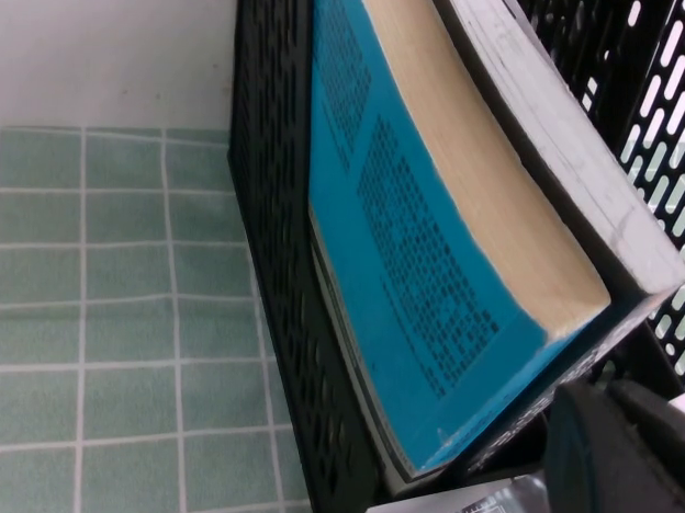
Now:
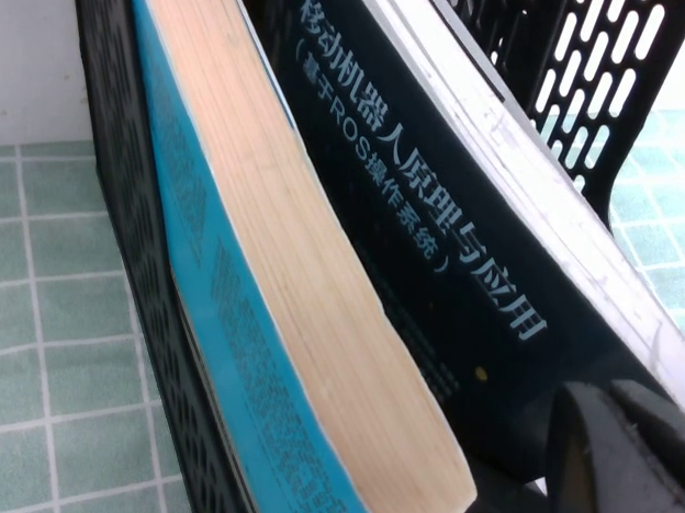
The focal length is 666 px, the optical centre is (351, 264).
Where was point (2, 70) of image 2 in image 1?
[162, 56]
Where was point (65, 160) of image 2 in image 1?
[202, 146]
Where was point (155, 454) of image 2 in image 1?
[269, 403]
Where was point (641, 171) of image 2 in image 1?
out of view
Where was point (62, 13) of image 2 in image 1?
[219, 4]
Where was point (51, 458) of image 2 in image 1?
[177, 395]
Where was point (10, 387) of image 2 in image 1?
[146, 330]
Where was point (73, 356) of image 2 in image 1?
[201, 310]
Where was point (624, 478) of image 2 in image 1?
on the gripper
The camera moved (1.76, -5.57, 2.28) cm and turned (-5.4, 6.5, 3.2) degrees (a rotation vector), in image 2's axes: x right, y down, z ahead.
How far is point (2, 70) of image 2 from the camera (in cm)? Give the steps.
Same point in image 1: (162, 56)
Lens distortion: small
With the camera's turn undone = (162, 56) rotated by (5.4, -6.5, -3.2) degrees = (55, -12)
Disparity in y = -12 − 70 = -82 px
Pixels from centre = -12 − 264 = -276 px
Depth = (focal length × move down − pixels from centre × move ahead) / disparity = (666 × (-5.57) − (-276) × 2.28) / (-82) = (-3709.62 − (-629.28)) / (-82) = -3080.34 / (-82) = 37.6 cm
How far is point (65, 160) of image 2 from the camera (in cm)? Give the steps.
Same point in image 1: (202, 146)
Lens distortion: small
With the camera's turn undone = (202, 146) rotated by (5.4, -6.5, -3.2) degrees = (107, 86)
Disparity in y = 86 − 160 = -74 px
Pixels from centre = 86 − 264 = -178 px
Depth = (focal length × move down − pixels from centre × move ahead) / disparity = (666 × (-5.57) − (-178) × 2.28) / (-74) = (-3709.62 − (-405.84)) / (-74) = -3303.78 / (-74) = 44.6 cm
